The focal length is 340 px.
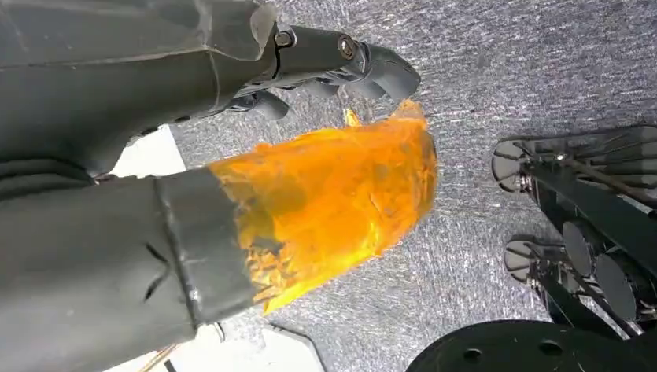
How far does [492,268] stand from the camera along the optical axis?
0.64 m

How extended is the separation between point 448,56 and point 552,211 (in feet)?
0.92

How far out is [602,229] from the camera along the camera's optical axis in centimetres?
28.7

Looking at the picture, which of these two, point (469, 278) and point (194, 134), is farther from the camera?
point (194, 134)

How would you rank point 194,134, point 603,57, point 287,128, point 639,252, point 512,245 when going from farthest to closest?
point 194,134, point 287,128, point 512,245, point 603,57, point 639,252

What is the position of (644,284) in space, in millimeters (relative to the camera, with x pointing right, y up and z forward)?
(222, -69, 238)

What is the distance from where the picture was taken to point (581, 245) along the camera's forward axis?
316 millimetres

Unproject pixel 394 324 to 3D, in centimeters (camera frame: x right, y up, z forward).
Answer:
(16.7, -35.0, 85.9)

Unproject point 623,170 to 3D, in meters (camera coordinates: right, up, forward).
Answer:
(0.390, 0.021, 0.449)

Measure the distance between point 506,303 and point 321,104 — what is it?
535 mm

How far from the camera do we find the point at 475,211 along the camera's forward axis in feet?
2.02

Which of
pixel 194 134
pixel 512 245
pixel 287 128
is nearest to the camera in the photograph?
pixel 512 245

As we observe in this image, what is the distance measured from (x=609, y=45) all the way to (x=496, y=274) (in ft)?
1.34

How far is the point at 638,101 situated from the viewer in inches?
16.89

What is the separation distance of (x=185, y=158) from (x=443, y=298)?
0.87 m

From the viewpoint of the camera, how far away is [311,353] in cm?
114.0

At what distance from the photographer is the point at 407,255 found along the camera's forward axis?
0.74m

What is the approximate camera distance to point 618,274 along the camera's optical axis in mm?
257

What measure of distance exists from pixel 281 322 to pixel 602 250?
1.07 m

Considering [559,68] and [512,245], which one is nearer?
[559,68]

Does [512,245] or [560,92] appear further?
[512,245]

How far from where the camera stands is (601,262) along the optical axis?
0.919 feet

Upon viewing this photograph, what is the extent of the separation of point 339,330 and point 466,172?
649mm
